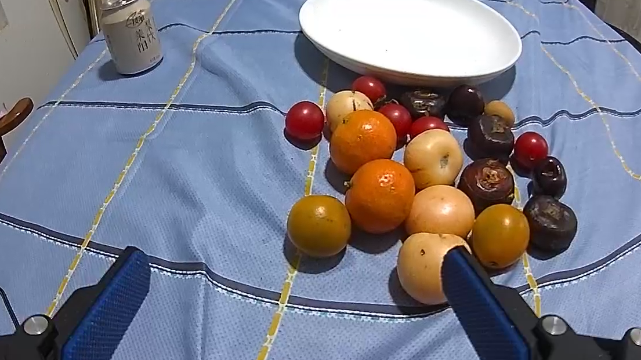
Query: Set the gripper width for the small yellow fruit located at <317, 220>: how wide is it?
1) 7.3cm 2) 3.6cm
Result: 2
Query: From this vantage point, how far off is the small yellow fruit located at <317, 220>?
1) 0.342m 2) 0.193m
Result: 2
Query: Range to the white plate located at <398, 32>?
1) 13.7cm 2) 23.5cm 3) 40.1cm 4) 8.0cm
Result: 3
